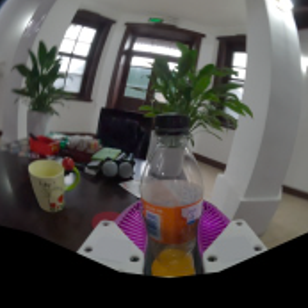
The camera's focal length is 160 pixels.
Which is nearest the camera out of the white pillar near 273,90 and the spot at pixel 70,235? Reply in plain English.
Checking the white pillar near 273,90 against the spot at pixel 70,235, the one with less depth is the spot at pixel 70,235.
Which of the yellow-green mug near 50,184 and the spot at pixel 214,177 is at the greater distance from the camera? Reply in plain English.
Between the spot at pixel 214,177 and the yellow-green mug near 50,184, the one that lies farther from the camera is the spot at pixel 214,177.
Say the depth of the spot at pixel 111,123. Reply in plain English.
By my estimate, the spot at pixel 111,123 is 4.1 ft from the camera.
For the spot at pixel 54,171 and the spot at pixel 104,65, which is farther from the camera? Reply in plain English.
Of the pair the spot at pixel 54,171 and the spot at pixel 104,65, the one farther out is the spot at pixel 104,65.
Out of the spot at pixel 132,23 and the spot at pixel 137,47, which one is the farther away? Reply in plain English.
Of the two, the spot at pixel 132,23 and the spot at pixel 137,47, the farther is the spot at pixel 137,47.
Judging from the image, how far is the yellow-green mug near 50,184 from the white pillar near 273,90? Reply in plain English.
The actual distance between the yellow-green mug near 50,184 and the white pillar near 273,90 is close to 4.0 ft.
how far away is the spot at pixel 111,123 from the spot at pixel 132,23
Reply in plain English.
The actual distance between the spot at pixel 132,23 and the spot at pixel 111,123 is close to 9.2 ft.
